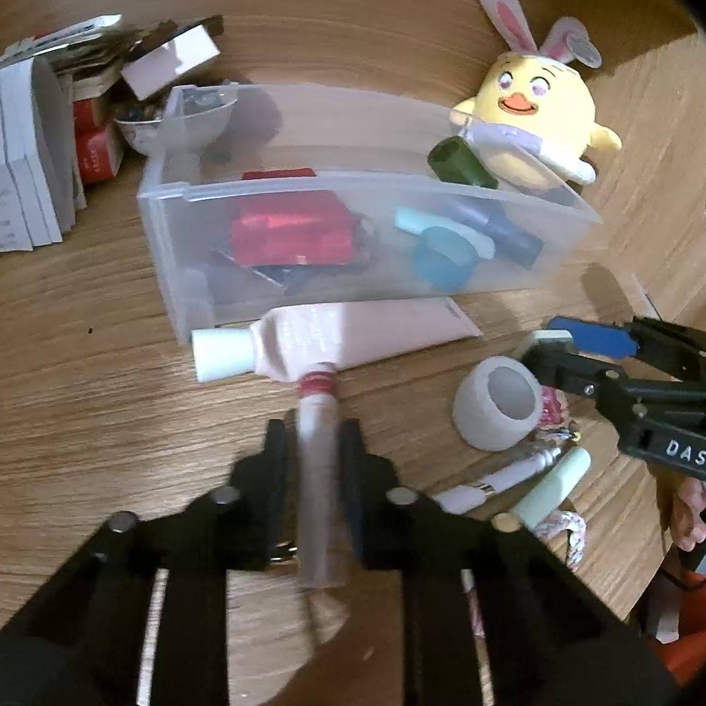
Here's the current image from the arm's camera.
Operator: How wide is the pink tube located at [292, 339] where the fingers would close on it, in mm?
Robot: 31 millimetres
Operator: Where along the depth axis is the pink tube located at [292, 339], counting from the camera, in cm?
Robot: 14.4 centimetres
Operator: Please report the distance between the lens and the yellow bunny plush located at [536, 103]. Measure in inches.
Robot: 9.3 inches
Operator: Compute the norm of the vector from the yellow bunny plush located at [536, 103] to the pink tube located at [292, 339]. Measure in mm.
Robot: 361 millimetres
